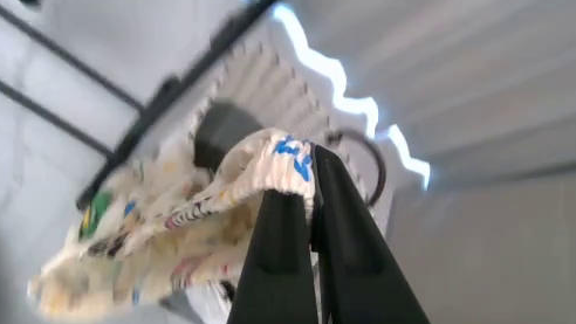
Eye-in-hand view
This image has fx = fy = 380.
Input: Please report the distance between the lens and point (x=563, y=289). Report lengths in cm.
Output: Approx. 100.5cm.
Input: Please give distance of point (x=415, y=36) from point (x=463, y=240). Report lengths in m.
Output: Approx. 0.675m.
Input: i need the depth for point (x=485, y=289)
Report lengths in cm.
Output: Approx. 111.9cm.
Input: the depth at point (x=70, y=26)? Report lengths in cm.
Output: Approx. 87.9cm.
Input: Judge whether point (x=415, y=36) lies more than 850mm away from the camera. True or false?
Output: True.
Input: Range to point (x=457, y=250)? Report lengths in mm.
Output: Approx. 1245mm.
